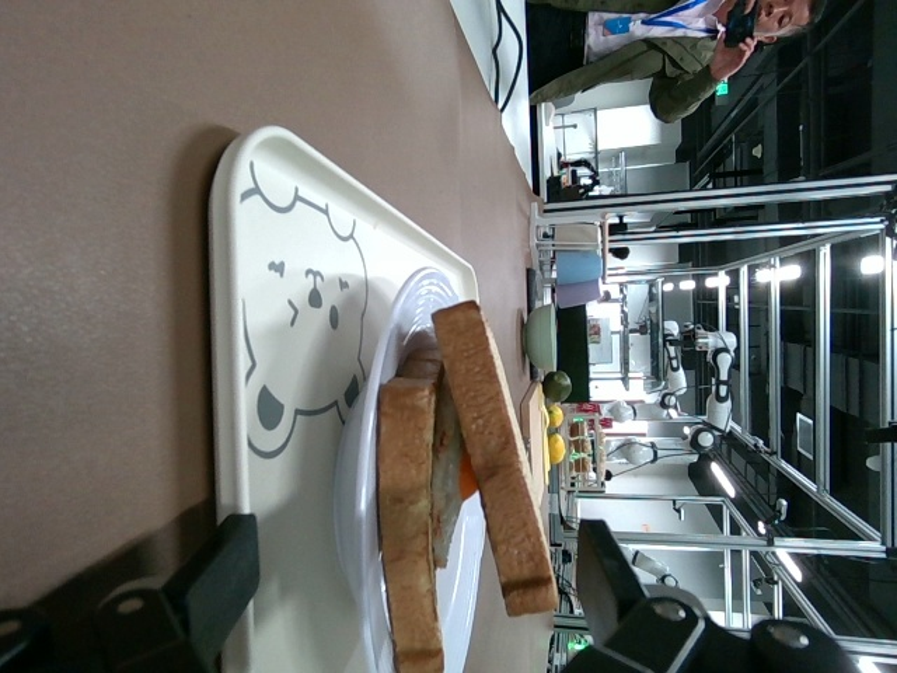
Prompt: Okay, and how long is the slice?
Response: 118 mm

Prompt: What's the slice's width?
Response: 20 mm

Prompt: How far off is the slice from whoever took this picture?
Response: 202 mm

